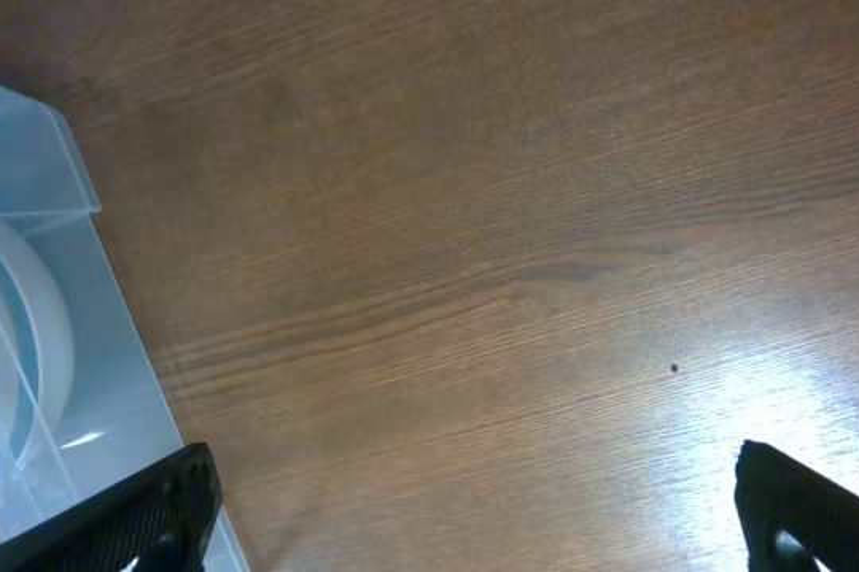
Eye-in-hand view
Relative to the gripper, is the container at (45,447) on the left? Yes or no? yes
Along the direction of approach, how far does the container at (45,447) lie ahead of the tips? 110 mm
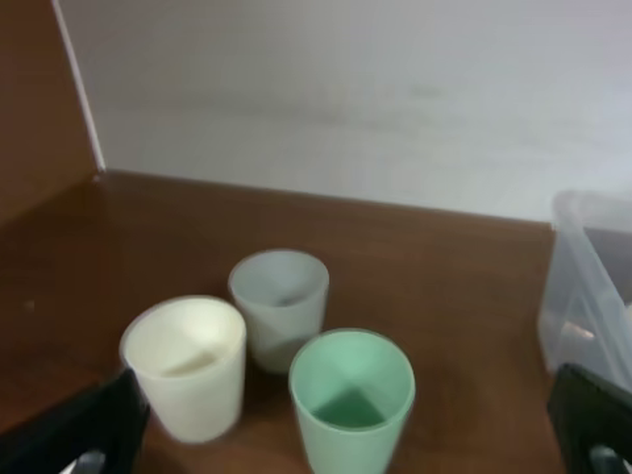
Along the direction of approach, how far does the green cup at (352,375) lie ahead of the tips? 164 mm
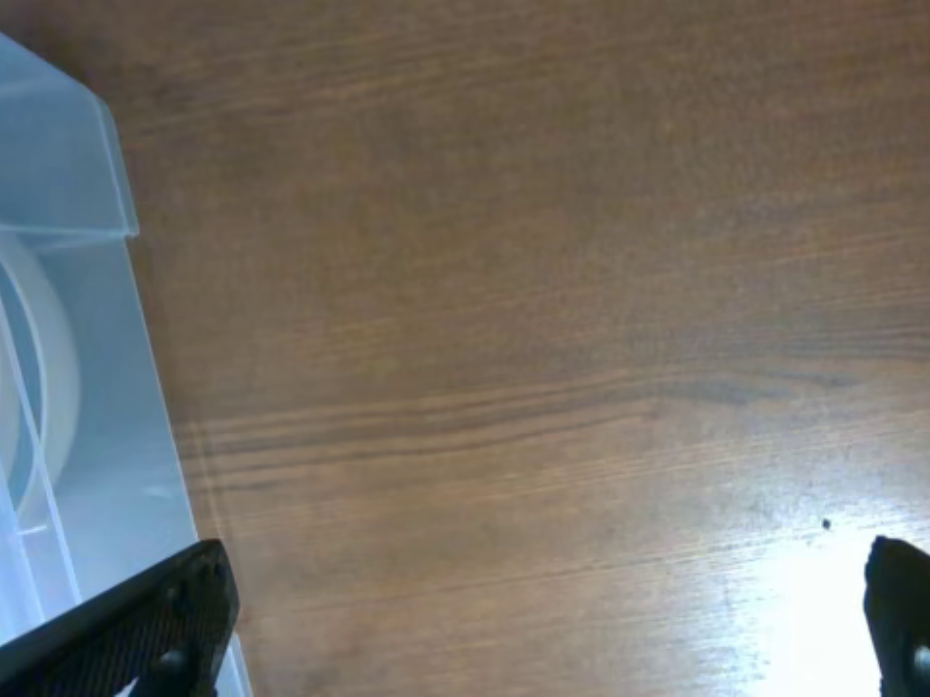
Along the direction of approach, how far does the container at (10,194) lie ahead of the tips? 221 mm
